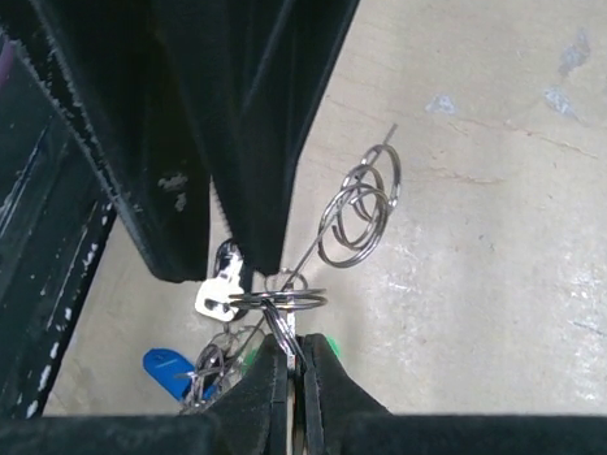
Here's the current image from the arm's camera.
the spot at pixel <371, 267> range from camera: 30.6 centimetres
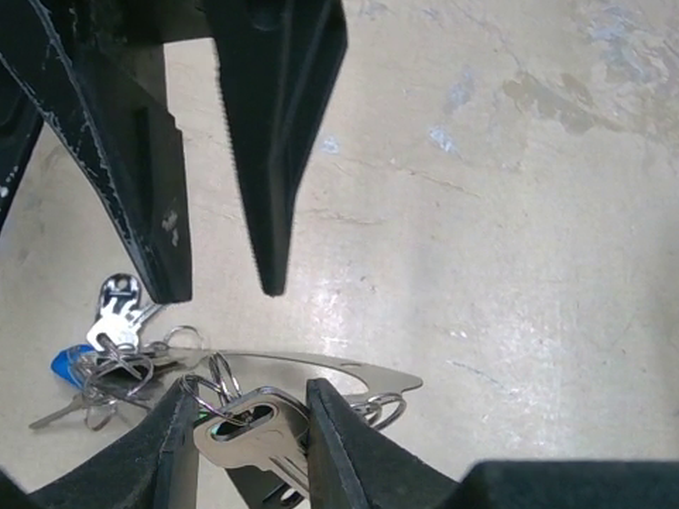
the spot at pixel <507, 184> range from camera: 36.8 centimetres
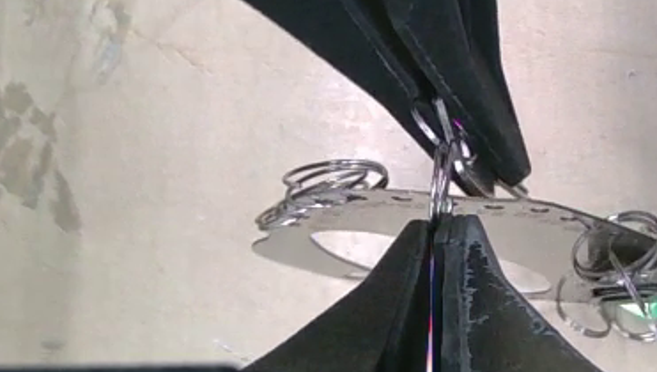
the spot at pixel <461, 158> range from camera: 16.9 centimetres
